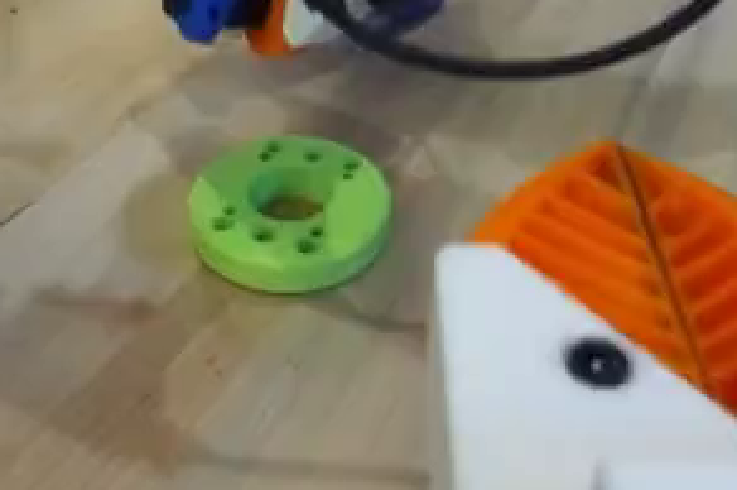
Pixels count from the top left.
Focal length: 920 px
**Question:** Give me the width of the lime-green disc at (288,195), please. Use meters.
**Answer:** 0.09 m.

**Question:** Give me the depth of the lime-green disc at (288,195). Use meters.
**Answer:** 0.43 m.

